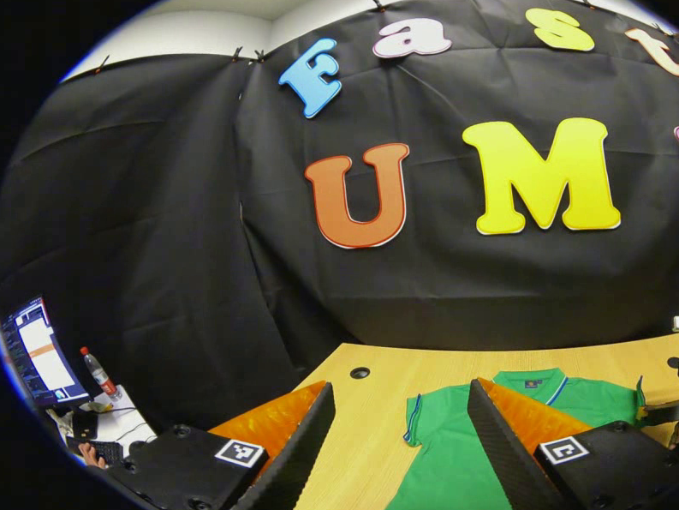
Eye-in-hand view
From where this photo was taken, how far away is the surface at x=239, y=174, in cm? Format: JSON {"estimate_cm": 79.5}
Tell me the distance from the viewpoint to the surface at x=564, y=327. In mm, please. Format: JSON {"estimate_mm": 480}
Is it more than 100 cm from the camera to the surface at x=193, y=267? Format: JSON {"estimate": false}
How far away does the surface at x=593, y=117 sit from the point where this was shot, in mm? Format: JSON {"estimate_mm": 343}
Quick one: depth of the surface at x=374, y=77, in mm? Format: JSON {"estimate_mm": 623}
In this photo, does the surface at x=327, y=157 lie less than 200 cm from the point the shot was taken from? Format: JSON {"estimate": true}
